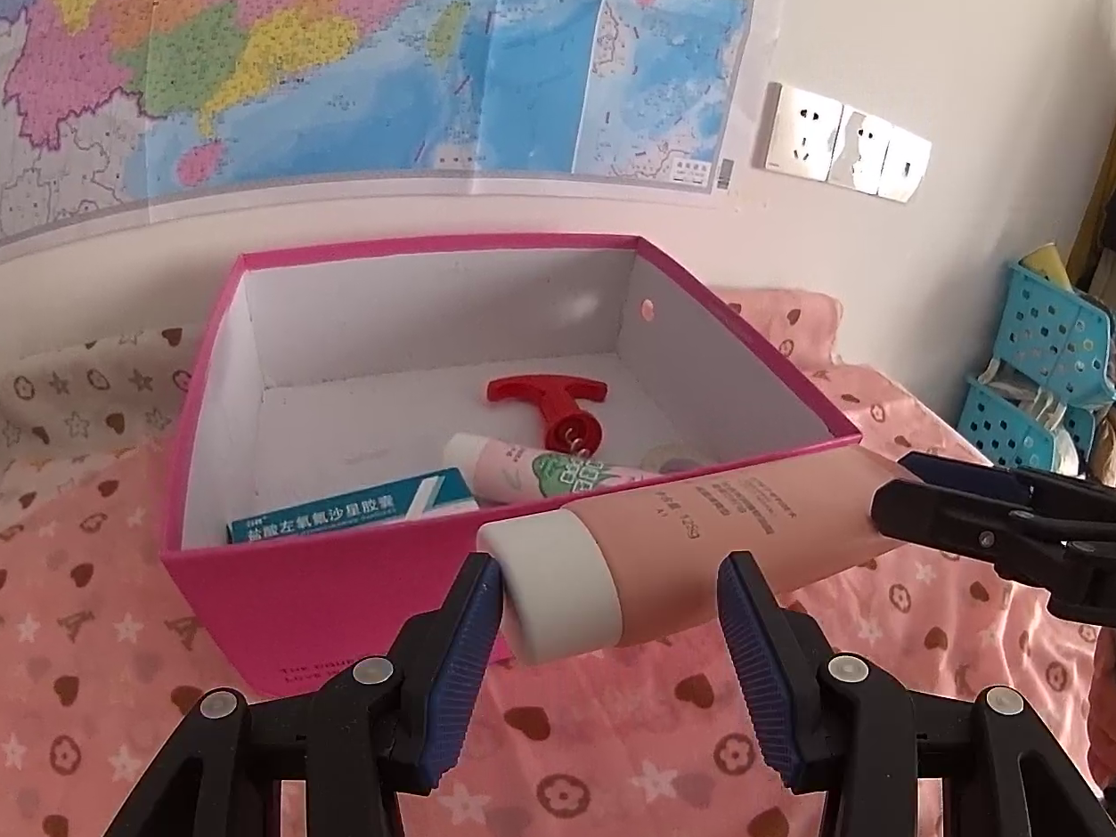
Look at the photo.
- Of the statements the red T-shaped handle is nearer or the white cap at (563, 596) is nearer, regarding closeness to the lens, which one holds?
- The white cap is nearer.
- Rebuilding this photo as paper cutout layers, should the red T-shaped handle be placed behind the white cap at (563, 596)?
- Yes.
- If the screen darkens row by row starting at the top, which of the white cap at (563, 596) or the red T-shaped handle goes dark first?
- The red T-shaped handle.
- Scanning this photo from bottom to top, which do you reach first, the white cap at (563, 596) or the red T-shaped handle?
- The white cap.
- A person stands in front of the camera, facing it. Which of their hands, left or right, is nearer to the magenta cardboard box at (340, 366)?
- Right.
